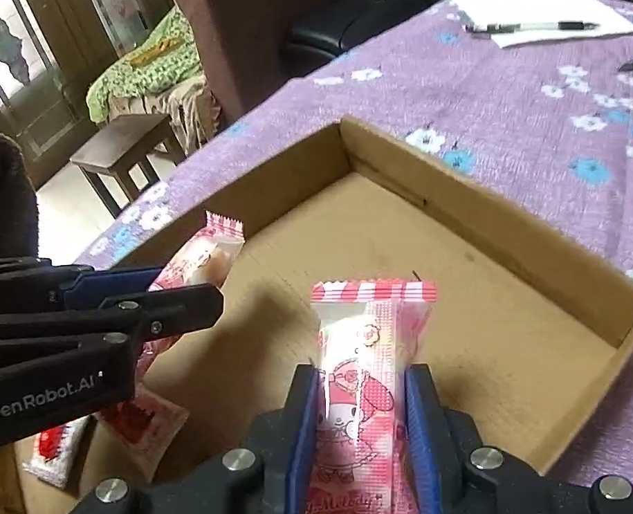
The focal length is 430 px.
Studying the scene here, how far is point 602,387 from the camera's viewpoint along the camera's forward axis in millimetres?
110

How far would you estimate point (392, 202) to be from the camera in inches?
9.56

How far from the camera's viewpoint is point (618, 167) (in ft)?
0.692

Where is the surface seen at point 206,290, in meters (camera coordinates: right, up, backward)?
(-0.045, -0.014, -0.170)

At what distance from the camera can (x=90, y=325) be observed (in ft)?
0.387

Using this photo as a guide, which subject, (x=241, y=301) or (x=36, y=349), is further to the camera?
(x=241, y=301)

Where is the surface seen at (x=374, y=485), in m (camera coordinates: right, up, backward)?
(0.014, -0.059, -0.098)

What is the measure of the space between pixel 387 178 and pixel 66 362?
0.196m

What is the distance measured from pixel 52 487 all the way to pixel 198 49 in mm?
1337

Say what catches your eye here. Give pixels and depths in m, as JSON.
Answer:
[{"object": "box", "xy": [505, 214], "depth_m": 0.171}]

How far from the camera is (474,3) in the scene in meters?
0.422

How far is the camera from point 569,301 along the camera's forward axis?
0.161 m

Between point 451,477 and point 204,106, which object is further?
point 204,106

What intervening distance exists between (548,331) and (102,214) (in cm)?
214.4

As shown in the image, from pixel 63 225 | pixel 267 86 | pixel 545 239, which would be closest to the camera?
pixel 545 239

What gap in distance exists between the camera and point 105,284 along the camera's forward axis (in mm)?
167

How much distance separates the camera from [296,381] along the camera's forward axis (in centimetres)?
11.0

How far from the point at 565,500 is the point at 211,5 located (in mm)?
1293
